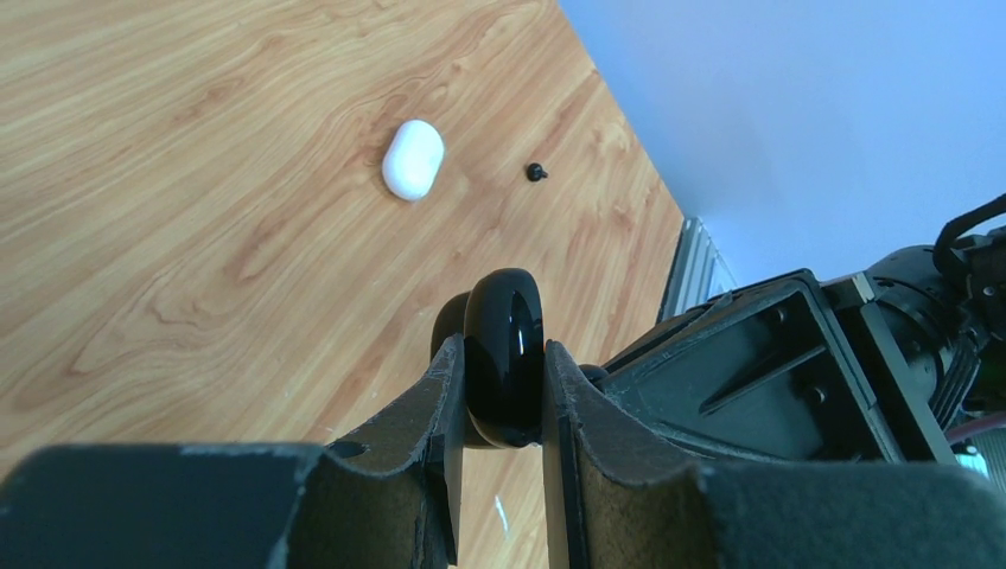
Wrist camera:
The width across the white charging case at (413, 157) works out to 3.8 cm.
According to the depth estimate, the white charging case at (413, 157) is 36.7 cm from the camera.
